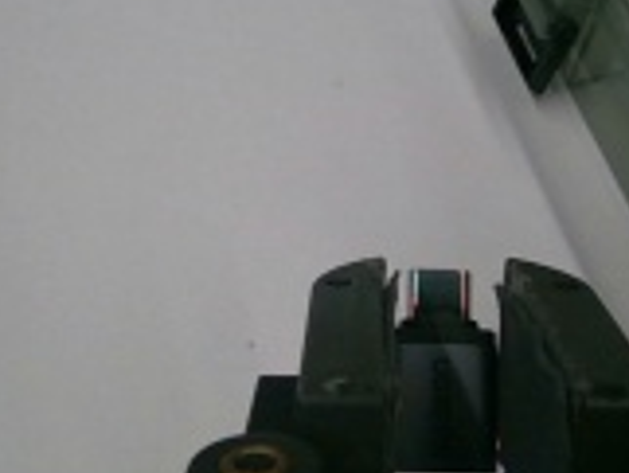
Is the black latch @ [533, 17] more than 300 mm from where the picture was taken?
No
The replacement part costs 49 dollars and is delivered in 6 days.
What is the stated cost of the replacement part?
49 dollars
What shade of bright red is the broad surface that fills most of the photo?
It is not red; it is pale grey or white.
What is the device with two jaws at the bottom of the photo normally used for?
Grasping and moving objects
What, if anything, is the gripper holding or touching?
The gripper does not appear to be holding or touching any object.
